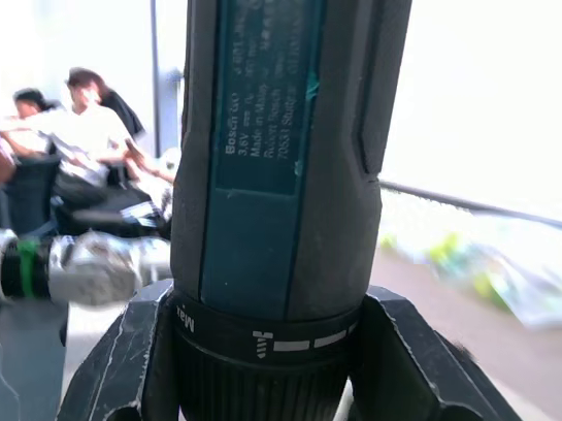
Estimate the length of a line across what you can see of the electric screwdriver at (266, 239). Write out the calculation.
Actual size ≈ 3.6 cm
Edges: (172, 232), (374, 247)
Apparent size = √((374 - 172)² + (247 - 232)²) = 203 px
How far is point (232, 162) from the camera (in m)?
0.063
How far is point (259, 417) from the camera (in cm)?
7.7
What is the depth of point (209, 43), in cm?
6.1
